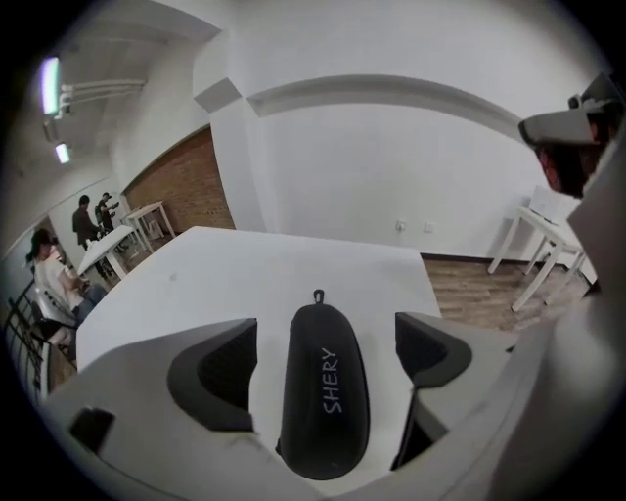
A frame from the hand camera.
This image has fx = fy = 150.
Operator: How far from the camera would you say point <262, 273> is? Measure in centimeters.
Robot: The depth is 26.2 cm.
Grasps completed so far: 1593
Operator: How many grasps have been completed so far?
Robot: So far, 1593 grasps have been completed.
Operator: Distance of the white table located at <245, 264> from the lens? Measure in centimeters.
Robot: I'd estimate 28.2 cm.
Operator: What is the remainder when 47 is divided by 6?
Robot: The remainder is 5.
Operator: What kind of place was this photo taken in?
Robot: It was taken indoors, in a room with white walls and a wood-look floor.
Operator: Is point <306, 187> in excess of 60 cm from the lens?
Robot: yep
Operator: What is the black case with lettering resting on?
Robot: The black case is resting on a white table.
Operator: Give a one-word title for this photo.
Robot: Gripper
